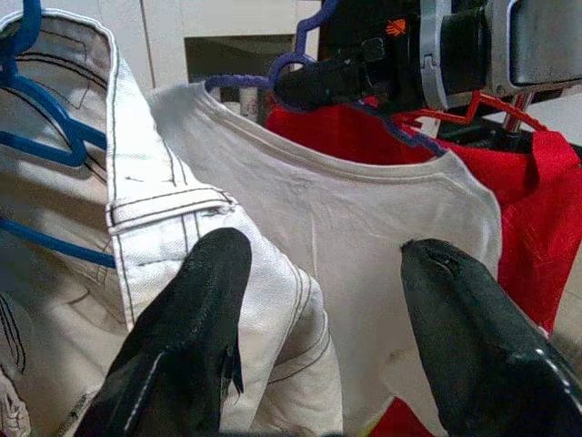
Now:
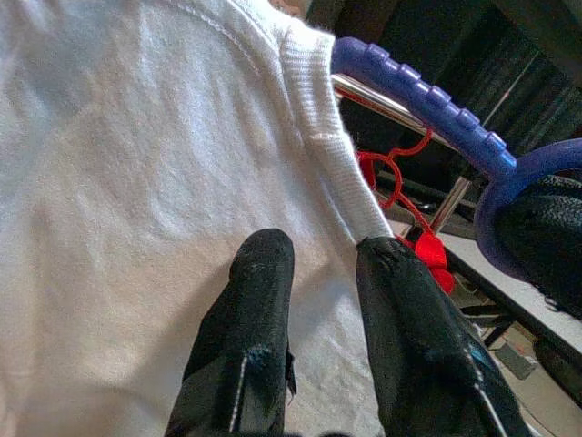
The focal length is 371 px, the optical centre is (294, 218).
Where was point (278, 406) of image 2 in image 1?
on the gripper
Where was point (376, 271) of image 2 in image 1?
on the gripper
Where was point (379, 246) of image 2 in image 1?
on the gripper
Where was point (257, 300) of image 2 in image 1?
on the gripper
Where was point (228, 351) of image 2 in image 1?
on the gripper
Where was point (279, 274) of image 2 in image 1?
on the gripper
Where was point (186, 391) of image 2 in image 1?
on the gripper
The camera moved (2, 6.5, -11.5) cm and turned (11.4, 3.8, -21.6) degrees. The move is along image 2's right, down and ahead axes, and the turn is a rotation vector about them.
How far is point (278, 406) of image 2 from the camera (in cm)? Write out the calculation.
In image 1: it moves with the camera, so can't triangulate
Depth ≈ 6.5 cm
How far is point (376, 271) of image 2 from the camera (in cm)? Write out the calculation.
In image 1: it moves with the camera, so can't triangulate
Depth ≈ 8.2 cm
